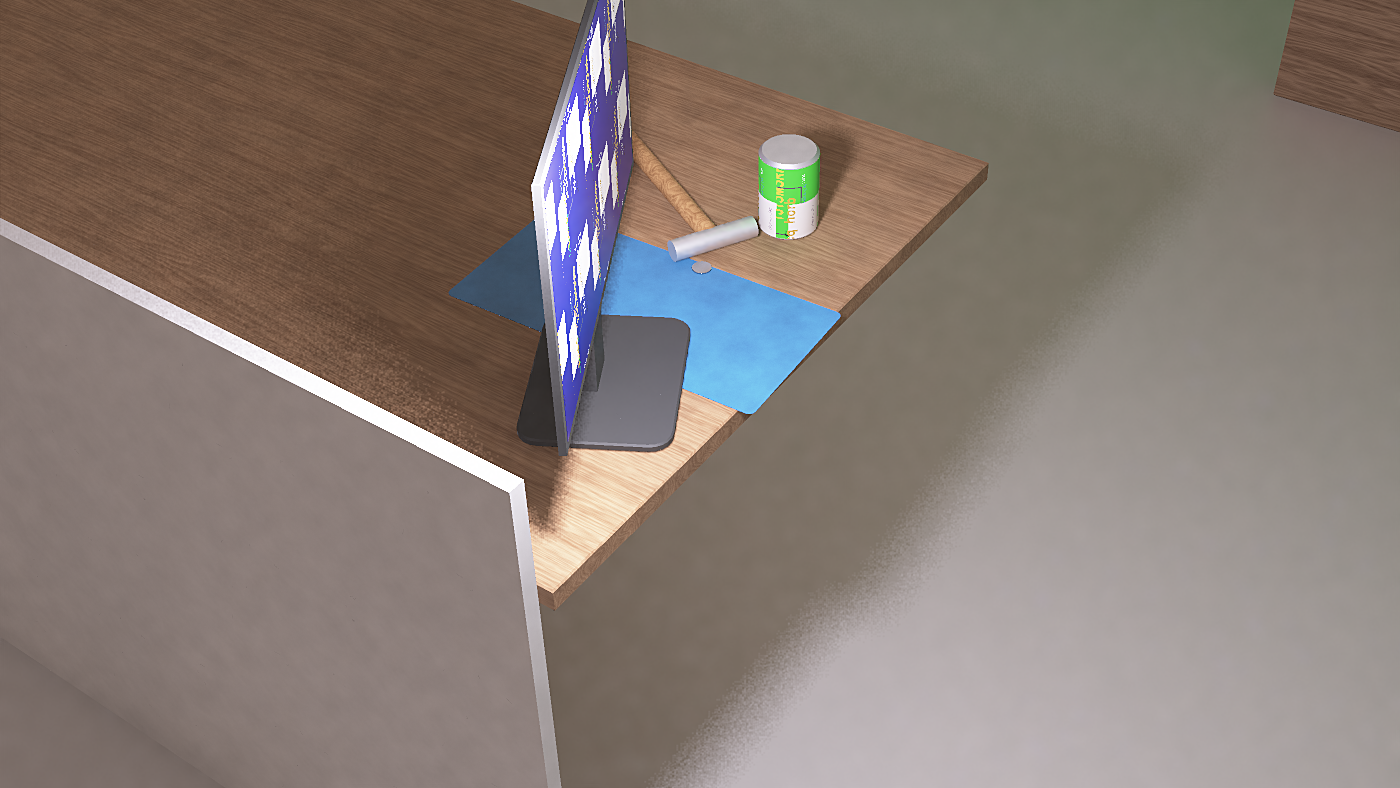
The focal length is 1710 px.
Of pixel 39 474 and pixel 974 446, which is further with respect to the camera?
pixel 974 446

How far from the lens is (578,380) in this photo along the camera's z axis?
5.470ft

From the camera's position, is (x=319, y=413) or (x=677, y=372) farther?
(x=677, y=372)

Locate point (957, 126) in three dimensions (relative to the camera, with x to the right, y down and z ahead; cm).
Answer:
(54.8, -56.9, 363.2)

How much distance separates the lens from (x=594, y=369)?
184.5 centimetres

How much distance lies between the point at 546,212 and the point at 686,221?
0.663 metres

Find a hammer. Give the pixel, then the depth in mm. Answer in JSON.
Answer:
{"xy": [690, 211], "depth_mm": 2096}

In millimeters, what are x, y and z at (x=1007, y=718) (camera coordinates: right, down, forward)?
(441, 465, 2448)

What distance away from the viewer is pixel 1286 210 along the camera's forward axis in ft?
11.079

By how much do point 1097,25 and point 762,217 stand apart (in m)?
2.139

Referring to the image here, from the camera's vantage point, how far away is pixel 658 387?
187.0cm

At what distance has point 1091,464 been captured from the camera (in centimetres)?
284.1

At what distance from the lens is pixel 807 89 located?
3.758 meters

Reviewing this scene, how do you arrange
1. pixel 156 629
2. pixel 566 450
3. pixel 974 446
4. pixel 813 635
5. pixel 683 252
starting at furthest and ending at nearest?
pixel 974 446, pixel 813 635, pixel 156 629, pixel 683 252, pixel 566 450

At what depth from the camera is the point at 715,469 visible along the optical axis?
285.0 centimetres

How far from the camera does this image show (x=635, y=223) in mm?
2122

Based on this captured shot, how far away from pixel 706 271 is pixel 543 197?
2.031 ft

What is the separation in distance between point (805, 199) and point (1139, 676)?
0.943m

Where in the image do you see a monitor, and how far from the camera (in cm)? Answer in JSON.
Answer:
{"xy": [579, 264], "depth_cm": 163.9}
